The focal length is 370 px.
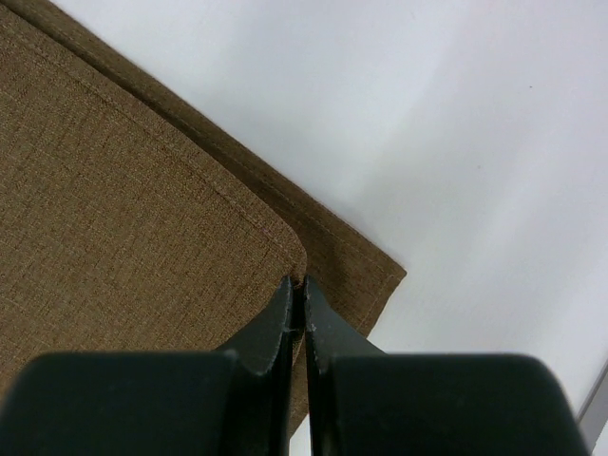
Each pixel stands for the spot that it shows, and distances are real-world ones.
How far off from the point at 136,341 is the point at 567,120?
283 millimetres

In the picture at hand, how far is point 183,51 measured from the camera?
0.186 m

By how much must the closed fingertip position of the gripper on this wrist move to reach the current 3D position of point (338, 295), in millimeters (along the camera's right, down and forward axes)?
(22, 17, 58)

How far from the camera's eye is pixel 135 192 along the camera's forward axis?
0.630 ft

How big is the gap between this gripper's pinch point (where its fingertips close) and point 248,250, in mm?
58

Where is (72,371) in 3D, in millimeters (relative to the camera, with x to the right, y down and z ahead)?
(-21, 13, 33)

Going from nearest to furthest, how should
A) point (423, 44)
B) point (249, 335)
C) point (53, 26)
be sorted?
point (249, 335) → point (53, 26) → point (423, 44)

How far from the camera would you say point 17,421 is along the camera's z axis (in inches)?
1.20

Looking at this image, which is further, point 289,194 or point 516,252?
point 516,252

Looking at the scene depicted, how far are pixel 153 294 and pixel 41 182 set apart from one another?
0.261 ft

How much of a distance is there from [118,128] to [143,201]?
3.9 cm

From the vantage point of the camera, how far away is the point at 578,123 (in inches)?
8.77

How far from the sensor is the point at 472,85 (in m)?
0.210

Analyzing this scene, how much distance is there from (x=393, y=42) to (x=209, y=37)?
0.323ft

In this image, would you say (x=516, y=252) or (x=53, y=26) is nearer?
(x=53, y=26)

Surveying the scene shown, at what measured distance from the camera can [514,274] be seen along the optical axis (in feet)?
0.738

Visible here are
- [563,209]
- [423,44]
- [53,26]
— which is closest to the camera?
[53,26]

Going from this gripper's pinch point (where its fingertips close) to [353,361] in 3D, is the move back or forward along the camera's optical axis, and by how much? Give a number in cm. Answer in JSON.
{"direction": "back", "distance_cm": 11.5}

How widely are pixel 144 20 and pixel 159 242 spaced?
0.112 metres

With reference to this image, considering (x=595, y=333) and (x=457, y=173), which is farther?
(x=595, y=333)

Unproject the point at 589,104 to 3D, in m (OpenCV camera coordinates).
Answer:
(0.174, -0.076, 0.223)

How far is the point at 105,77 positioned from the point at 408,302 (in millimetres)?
201

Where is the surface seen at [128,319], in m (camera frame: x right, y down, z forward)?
(-0.095, 0.050, 0.201)

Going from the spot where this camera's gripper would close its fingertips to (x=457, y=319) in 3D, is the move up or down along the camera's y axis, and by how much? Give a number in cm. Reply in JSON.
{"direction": "down", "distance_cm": 3.4}

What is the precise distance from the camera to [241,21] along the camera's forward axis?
0.189 m

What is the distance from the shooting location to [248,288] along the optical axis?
20.3 cm

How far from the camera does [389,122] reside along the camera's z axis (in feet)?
0.672
